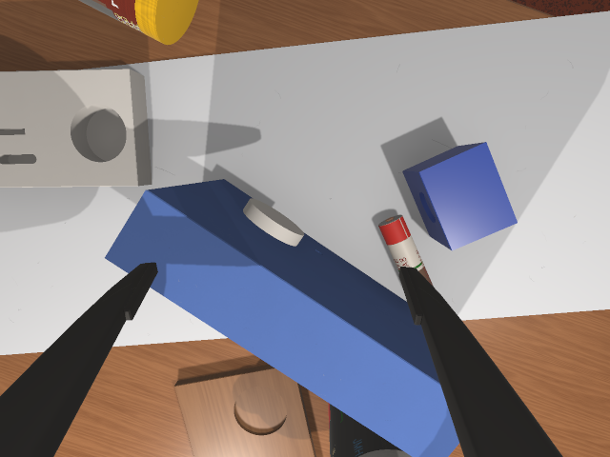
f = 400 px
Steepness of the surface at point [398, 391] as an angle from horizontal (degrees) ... 0
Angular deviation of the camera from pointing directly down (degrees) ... 9
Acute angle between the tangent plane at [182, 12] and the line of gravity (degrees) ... 0
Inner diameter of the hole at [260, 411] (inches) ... 2
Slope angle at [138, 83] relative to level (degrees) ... 90
